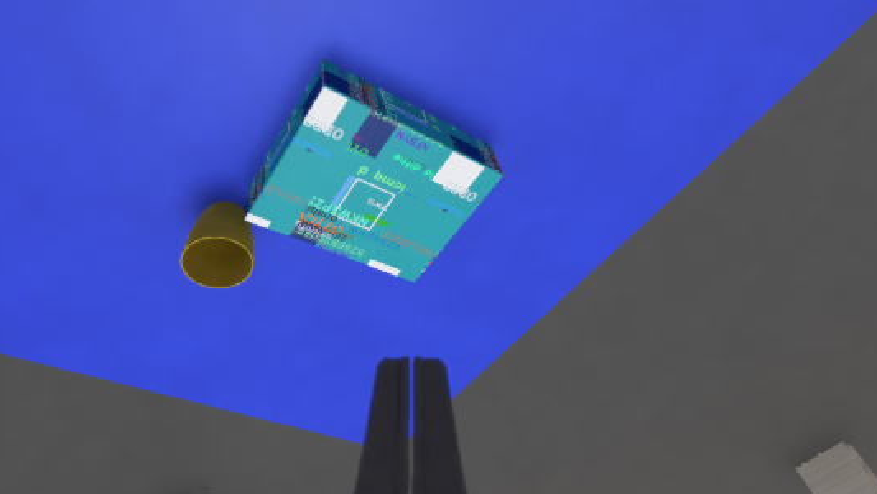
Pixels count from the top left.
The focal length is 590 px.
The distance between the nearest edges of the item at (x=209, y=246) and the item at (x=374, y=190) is 1.0 centimetres.
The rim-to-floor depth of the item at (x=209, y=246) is 4.7 centimetres.
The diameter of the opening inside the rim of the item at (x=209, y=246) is 4.7 centimetres.
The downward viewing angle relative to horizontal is 47°.
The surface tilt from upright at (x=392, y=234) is 90°.
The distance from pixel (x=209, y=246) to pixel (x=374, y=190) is 14.2 centimetres.
